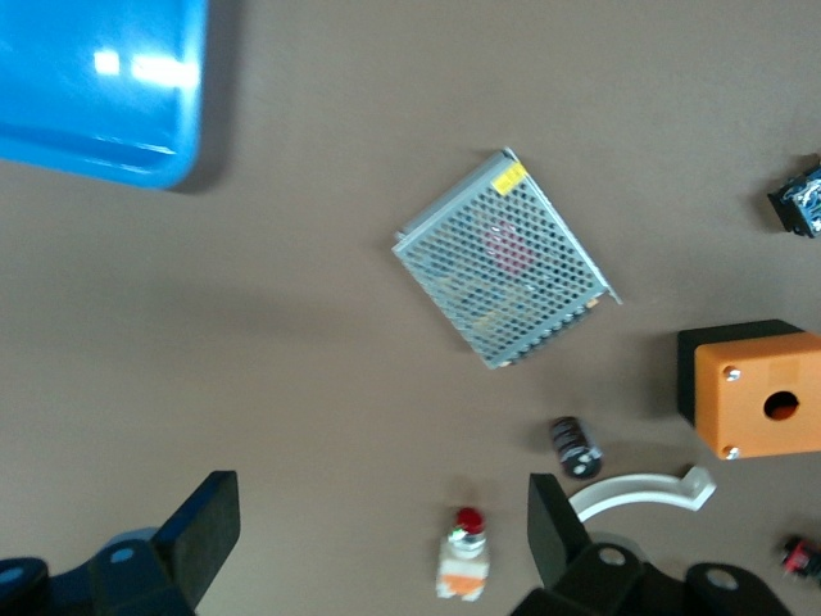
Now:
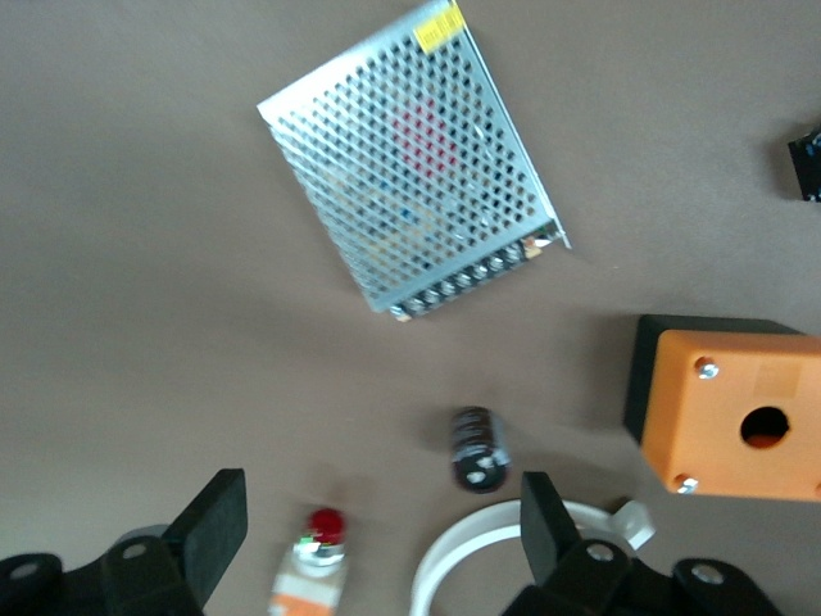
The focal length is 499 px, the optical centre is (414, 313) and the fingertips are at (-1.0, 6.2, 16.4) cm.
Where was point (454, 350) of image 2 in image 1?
[545, 379]
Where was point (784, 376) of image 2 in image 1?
[788, 369]
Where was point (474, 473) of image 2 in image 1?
[577, 466]
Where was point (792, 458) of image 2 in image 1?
[804, 423]
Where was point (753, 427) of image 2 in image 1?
[773, 404]
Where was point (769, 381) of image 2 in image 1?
[777, 374]
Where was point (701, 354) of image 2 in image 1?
[726, 364]
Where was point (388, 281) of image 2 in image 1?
[497, 347]
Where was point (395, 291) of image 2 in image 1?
[503, 353]
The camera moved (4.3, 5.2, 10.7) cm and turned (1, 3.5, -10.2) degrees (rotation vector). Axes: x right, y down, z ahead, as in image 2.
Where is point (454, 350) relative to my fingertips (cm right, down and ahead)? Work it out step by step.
Same point in image 1: (545, 379)
Lens distortion: small
With the camera's turn undone = (545, 379) rotated by (-1, -3.5, 10.2) degrees = (499, 406)
Shift in y = 406 - 350 = 56 px
Pixels from centre = 406 - 313 = 93 px
Depth = (focal length * move down - pixels from centre * move ahead) / shift = (499 * 5.2 - 93 * 10.7) / 56 = (2594.8 - 995.1) / 56 = 1599.7 / 56 = 28.6 cm
Right of the camera = (x - centre x) * depth / focal length = (454 - 414) * 28.6 / 499 = 2.3 cm
Down from the camera = (y - centre y) * depth / focal length = (350 - 313) * 28.6 / 499 = 2.1 cm
From the fingertips = (right, down, depth) - fingertips = (2.3, 2.1, 28.6) - (-1.0, 6.2, 16.4) = (3.3, -4.1, 12.2) cm
Would the fingertips close on that exact spot? no
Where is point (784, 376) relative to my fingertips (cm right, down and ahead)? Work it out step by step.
Same point in image 1: (788, 369)
Lens distortion: small
With the camera's turn undone = (788, 369) rotated by (-1, -3.5, 10.2) degrees = (728, 436)
Shift in y = 436 - 376 = 60 px
Pixels from centre = 436 - 313 = 123 px
Depth = (focal length * move down - pixels from centre * move ahead) / shift = (499 * 5.2 - 123 * 10.7) / 60 = (2594.8 - 1316.1) / 60 = 1278.7 / 60 = 21.3 cm
Right of the camera: about 16.0 cm
Down from the camera: about 2.7 cm
From the fingertips = (right, down, depth) - fingertips = (16.0, 2.7, 21.3) - (-1.0, 6.2, 16.4) = (17.0, -3.5, 4.9) cm
Would the fingertips close on that exact spot? no
